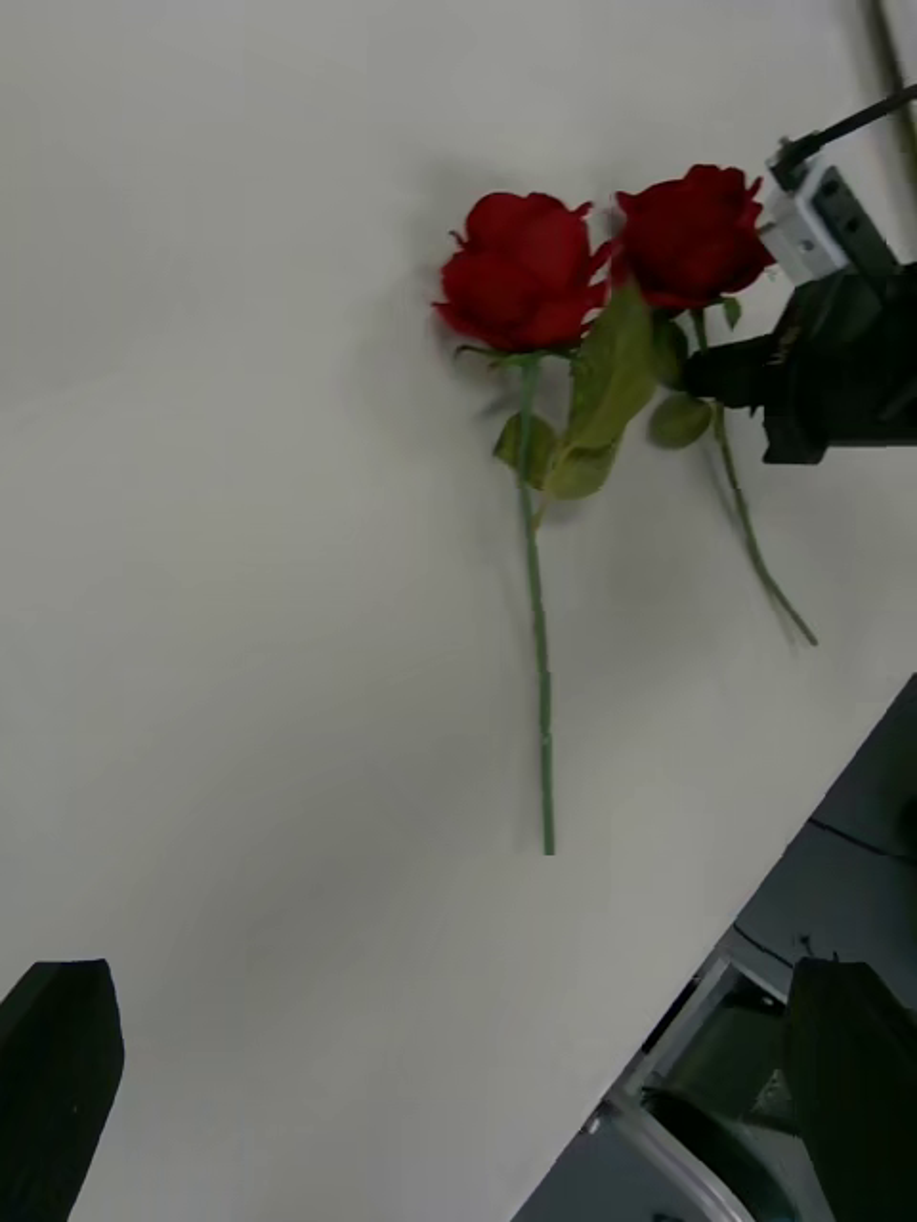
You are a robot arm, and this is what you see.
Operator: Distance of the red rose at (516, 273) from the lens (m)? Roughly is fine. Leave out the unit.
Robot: 0.31
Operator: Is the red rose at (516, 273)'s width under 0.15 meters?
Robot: yes
